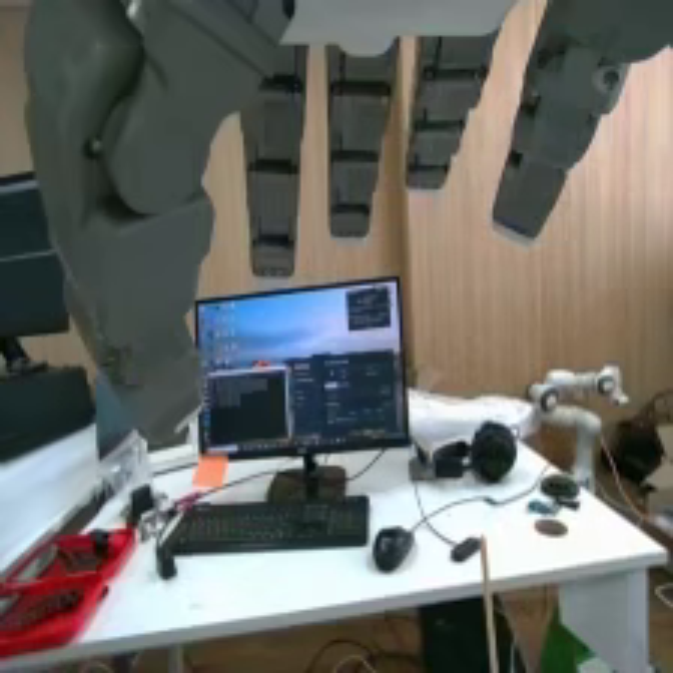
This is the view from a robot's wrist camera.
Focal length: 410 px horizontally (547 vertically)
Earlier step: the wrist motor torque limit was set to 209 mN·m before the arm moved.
I want the depth gap: how far behind the spot at pixel 473,587 is the monitor at pixel 301,368 in cm? A rough figure will do. Format: JSON
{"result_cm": 36}

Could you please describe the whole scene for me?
A grey robotic hand reaches down from the top of the view in front of a white desk. On the desk are a switched-on monitor, a black keyboard, a black mouse, headphones and an open red case. Behind it are light wood-panelled walls, and a white robot arm stands to the right.

For my depth test, please say which of the spot at pixel 73,422 and the spot at pixel 572,557 is the farther object. Format: JSON
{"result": "spot at pixel 73,422"}

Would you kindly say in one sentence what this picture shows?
It shows a robotic hand hanging over a white desk with a computer set up on it and various small items around.

Say which is nearer to the lens: the spot at pixel 386,359 or the spot at pixel 467,313. Format: JSON
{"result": "spot at pixel 386,359"}

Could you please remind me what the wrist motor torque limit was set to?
It was 209 mN·m.

What's the camera's distance to the spot at pixel 440,295 in cm? A rough figure will do. Format: JSON
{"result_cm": 253}

